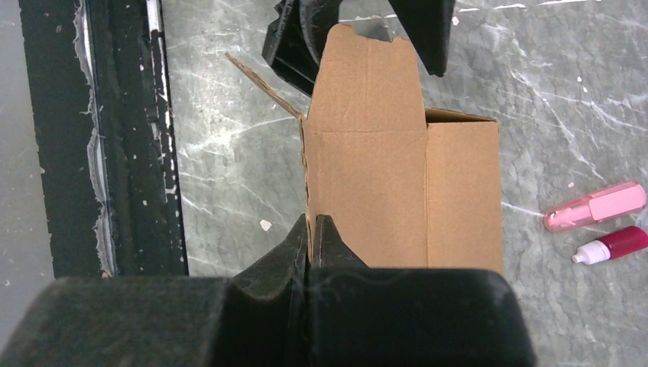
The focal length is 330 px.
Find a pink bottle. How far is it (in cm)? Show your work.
Pixel: (615, 202)
Endpoints: (590, 194), (599, 222)
Span in the image = sqrt((599 - 590)^2 + (222 - 194)^2) = 29 px
True span ≈ 2.5 cm
Depth = focal length * true span / span in the image = 330 * 2.5 / 29 = 28.4 cm
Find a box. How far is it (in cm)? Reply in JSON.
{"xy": [401, 160], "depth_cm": 17.5}
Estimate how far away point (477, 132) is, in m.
0.20
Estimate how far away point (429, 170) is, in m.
0.19
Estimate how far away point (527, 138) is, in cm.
29.2
